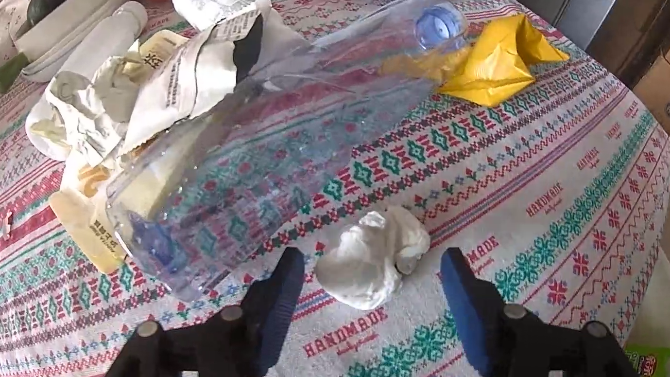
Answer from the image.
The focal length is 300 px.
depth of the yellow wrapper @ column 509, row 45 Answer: 14.5 cm from the camera.
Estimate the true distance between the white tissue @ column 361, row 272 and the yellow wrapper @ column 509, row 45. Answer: 14.3 cm or so.
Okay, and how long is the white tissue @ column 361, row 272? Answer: About 4.7 cm, I think.
